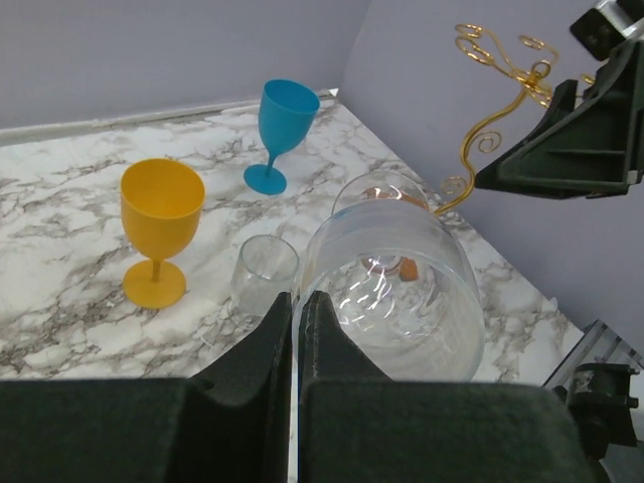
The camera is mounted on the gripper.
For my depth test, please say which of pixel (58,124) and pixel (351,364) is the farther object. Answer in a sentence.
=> Between pixel (351,364) and pixel (58,124), the one that lies farther from the camera is pixel (58,124).
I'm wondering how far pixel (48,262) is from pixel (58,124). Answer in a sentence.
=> The distance separating pixel (58,124) and pixel (48,262) is roughly 27.3 cm.
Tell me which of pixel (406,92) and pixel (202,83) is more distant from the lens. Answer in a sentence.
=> From the camera's viewpoint, the farther of pixel (406,92) and pixel (202,83) is pixel (406,92).
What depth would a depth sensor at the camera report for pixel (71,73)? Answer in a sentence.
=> Pixel (71,73) has a depth from the camera of 64.0 cm.
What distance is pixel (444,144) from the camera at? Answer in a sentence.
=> From the lens, pixel (444,144) is about 90.7 cm away.
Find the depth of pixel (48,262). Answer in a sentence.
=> The photo places pixel (48,262) at a depth of 51.7 cm.
